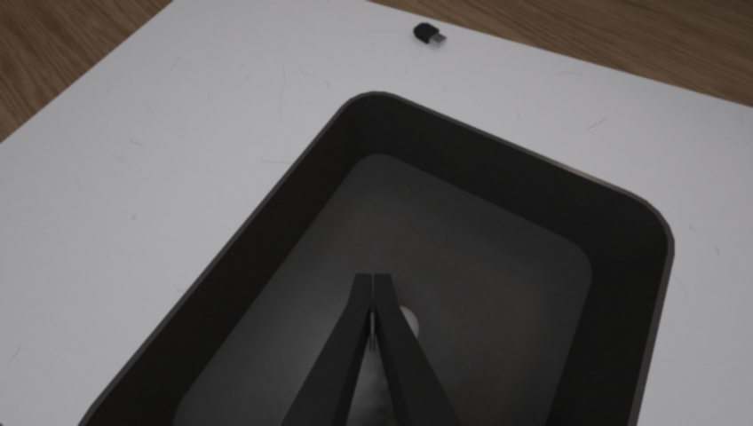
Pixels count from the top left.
| fingertip-to-bin at (460, 250) lateral offset | 59mm right |
| fingertips to the bin at (460, 250) along approach axis | 51mm |
| required vertical TCP shift to the plug at (429, 35), wrist frame | 161mm up |
